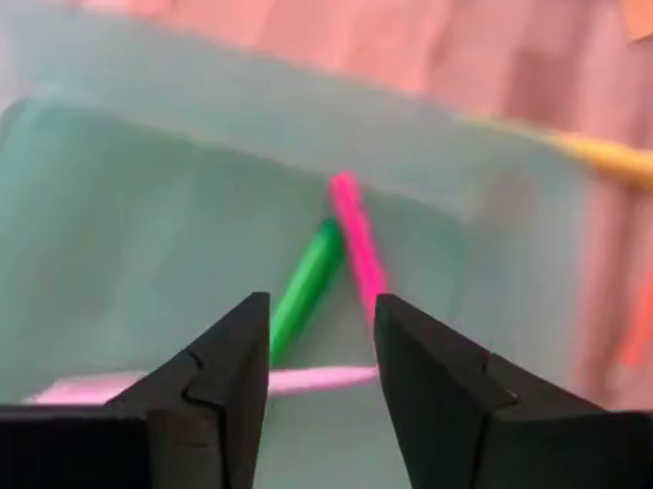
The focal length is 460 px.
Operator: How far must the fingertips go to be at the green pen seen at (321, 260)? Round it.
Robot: 0.10m
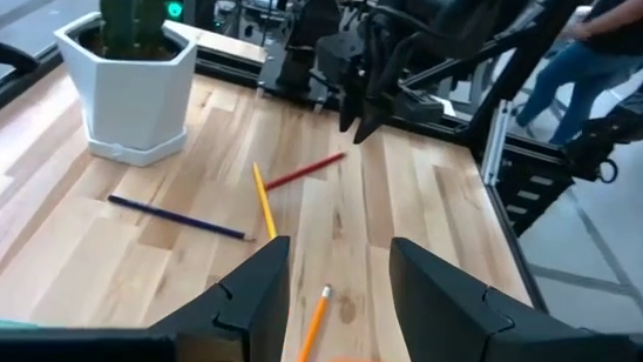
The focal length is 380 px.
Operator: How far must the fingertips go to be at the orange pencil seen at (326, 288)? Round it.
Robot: 0.32m
